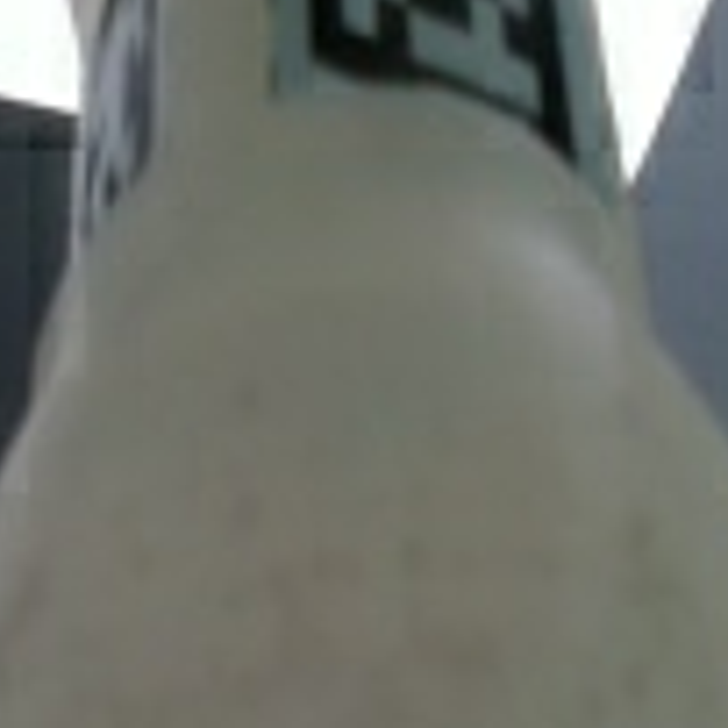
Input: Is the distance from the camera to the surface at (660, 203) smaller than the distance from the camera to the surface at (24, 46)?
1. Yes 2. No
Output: 2. No
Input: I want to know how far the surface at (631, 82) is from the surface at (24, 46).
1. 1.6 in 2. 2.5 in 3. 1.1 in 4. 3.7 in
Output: 4. 3.7 in
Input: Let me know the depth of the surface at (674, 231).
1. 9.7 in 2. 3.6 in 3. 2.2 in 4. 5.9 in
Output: 1. 9.7 in
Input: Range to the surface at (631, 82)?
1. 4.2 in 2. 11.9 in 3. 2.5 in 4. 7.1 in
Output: 4. 7.1 in
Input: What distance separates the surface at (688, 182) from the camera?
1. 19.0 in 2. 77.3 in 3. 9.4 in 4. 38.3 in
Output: 3. 9.4 in
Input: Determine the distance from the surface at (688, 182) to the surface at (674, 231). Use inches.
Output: 0.4 in
